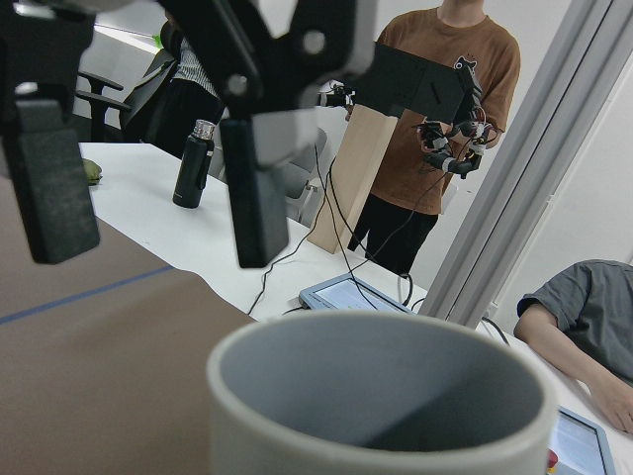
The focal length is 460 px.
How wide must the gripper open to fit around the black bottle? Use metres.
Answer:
0.066 metres
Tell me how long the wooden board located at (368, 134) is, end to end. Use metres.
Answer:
0.388 metres
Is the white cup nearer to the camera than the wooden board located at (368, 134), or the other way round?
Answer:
the white cup
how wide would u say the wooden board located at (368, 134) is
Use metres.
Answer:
0.109 metres
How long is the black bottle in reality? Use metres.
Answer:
0.230 metres
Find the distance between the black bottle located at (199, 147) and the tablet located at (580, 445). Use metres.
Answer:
1.011 metres
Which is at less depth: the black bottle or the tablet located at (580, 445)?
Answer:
the tablet
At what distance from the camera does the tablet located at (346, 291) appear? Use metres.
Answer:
1.016 metres
